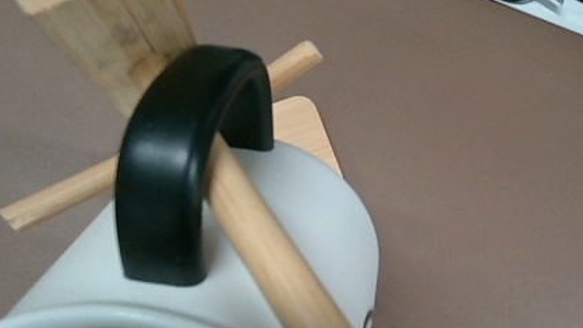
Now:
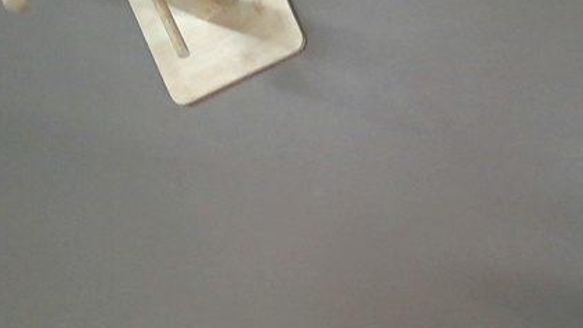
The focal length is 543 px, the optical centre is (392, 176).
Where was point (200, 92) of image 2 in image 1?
out of view
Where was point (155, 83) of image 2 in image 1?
hidden
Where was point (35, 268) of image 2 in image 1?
out of view
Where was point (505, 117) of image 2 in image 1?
out of view
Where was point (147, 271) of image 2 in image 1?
out of view
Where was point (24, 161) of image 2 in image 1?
out of view
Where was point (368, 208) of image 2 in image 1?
out of view
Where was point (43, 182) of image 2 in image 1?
out of view
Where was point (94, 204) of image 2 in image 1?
out of view
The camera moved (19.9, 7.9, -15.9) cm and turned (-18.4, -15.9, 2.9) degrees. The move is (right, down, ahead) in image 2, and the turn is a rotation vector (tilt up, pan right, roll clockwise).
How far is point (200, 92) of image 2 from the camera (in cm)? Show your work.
In image 1: out of view, so can't triangulate
Estimated depth ~ 58.5 cm
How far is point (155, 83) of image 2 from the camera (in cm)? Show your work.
In image 1: hidden, so can't triangulate
Estimated depth ~ 59.9 cm
